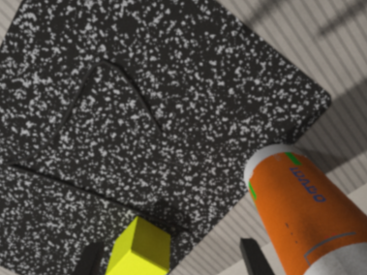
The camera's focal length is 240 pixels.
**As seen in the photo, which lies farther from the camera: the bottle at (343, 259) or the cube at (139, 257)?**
cube

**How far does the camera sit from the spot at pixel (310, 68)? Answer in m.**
0.191

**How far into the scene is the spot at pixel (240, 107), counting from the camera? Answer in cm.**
20.3

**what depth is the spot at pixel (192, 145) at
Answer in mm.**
218

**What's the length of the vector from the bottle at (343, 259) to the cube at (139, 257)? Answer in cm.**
15.4

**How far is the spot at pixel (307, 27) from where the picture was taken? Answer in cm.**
17.7

